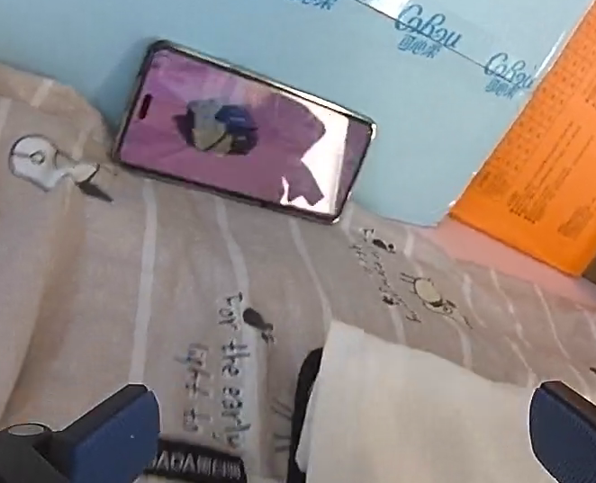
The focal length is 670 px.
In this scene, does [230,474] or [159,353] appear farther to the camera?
[159,353]

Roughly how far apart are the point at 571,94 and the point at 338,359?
1.300 feet

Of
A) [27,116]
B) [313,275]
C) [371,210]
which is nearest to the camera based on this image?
[27,116]

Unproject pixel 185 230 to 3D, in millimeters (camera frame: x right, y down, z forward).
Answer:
(-56, -5, 331)

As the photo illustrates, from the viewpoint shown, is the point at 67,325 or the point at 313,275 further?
the point at 313,275

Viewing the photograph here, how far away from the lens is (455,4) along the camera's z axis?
1.338 ft

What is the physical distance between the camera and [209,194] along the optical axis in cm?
39.4

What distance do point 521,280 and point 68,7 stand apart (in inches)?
15.60

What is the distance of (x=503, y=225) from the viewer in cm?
60.5

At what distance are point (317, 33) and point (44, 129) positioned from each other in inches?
6.64

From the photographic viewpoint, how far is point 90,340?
0.240 metres

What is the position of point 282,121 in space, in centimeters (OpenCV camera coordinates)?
(-1.0, -7.2, 40.3)

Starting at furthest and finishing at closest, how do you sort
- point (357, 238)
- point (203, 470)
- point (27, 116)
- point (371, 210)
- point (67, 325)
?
point (371, 210)
point (357, 238)
point (27, 116)
point (67, 325)
point (203, 470)

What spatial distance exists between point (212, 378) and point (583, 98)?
1.448 ft

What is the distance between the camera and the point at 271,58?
38.7 cm

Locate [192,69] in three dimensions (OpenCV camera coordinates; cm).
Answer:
(-6.0, -9.6, 36.6)

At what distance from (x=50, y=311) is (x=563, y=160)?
19.02 inches

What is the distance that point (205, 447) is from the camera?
0.222 m

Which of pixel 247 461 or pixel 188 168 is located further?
pixel 188 168

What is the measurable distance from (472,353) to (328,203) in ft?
0.454

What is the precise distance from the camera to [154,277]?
289 millimetres

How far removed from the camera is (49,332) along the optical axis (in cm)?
23.2

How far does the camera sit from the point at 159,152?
0.372 m
